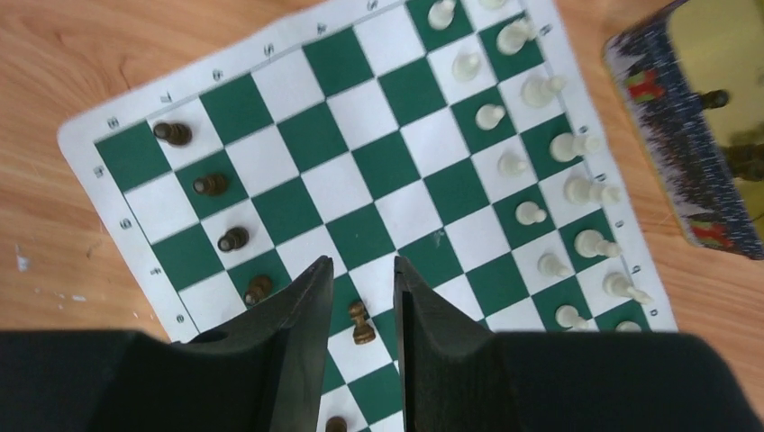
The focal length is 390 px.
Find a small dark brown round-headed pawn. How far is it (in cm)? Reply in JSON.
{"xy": [234, 238], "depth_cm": 24.2}
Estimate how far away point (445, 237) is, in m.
0.274
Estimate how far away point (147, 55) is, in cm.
24.9
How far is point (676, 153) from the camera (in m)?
0.253
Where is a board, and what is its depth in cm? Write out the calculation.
Location: (327, 110)
Opposite edges: (148, 299), (602, 127)
Size in pixels = √((602 - 148)² + (299 - 127)²) = 485 px
True size ≈ 33.8 cm
Depth = focal length · true size / size in pixels = 390 · 33.8 / 485 = 27.2 cm
